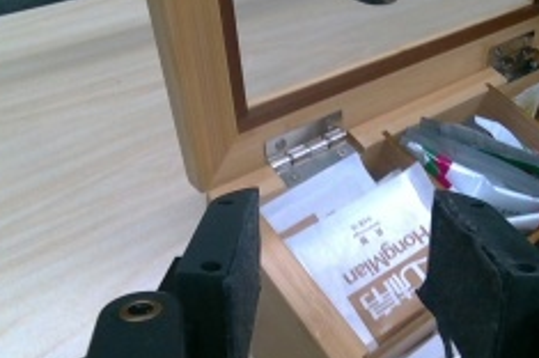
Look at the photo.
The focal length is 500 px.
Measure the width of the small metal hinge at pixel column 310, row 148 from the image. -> 1.7 cm.
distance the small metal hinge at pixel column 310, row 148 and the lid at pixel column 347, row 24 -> 22.9 cm.
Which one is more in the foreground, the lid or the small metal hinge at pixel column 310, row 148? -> The small metal hinge.
